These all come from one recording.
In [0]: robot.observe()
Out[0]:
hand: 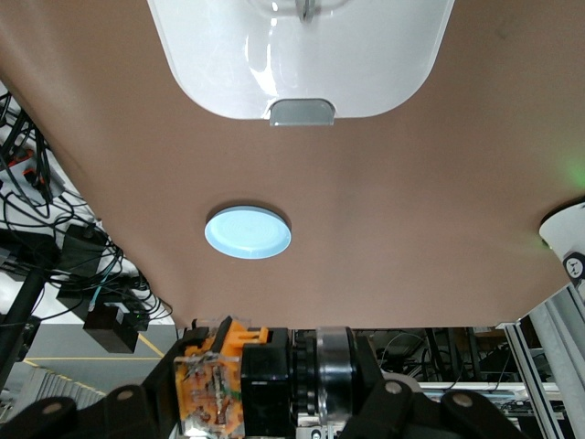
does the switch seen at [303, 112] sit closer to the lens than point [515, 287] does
yes
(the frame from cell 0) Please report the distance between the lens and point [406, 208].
0.734 m
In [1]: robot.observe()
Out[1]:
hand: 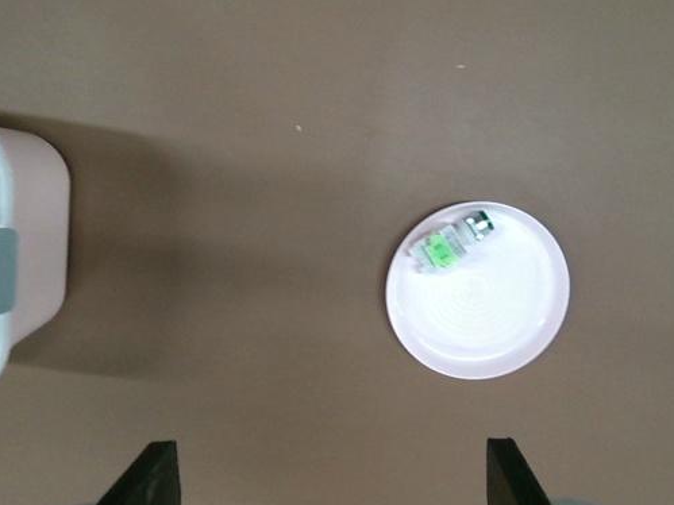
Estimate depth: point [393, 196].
0.524 m
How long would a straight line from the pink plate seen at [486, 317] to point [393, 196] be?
0.160 m
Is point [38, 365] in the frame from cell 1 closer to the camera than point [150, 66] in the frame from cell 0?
no
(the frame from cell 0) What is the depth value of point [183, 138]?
0.581 m
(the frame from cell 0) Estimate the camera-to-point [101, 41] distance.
0.450 m
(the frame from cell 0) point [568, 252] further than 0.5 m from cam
yes
